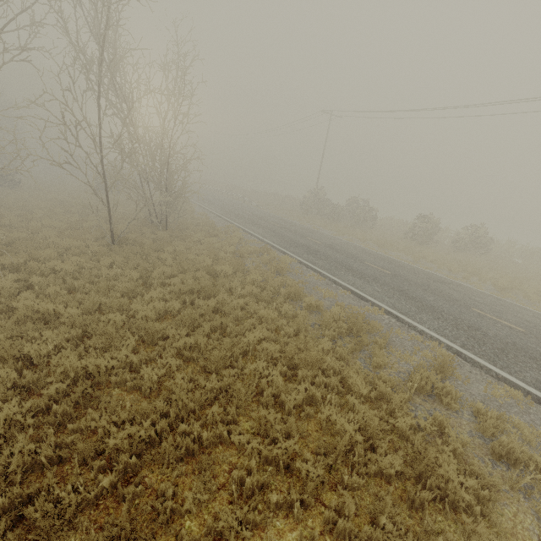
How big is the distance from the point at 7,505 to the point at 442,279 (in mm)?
17345

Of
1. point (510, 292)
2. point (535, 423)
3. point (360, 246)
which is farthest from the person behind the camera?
point (360, 246)

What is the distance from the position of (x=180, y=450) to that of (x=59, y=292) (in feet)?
23.7

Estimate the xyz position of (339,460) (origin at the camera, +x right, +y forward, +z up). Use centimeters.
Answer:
(115, 450, -316)

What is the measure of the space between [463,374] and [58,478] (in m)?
9.10

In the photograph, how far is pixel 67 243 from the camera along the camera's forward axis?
11.5m

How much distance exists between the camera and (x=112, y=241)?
13594 millimetres

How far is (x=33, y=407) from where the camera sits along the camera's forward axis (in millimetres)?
4906

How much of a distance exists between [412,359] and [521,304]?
9.62 m

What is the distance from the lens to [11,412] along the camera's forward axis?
4.34 m

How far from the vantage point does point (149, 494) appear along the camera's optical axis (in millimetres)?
4039

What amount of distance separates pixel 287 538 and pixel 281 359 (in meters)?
3.38

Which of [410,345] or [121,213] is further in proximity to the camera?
[121,213]

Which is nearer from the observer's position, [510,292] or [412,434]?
[412,434]

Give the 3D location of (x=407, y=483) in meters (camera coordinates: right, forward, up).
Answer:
(2.36, 4.64, -3.66)

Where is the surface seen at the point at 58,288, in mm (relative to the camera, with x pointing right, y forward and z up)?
(-6617, 8453, -568)

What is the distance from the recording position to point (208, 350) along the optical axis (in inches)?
265

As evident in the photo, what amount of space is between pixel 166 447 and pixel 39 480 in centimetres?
185

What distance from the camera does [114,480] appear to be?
13.1ft

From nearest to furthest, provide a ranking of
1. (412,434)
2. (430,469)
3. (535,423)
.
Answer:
(430,469) → (412,434) → (535,423)

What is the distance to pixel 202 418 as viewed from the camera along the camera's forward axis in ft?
16.2

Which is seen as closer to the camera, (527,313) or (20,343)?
(20,343)

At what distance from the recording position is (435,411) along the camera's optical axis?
6031mm
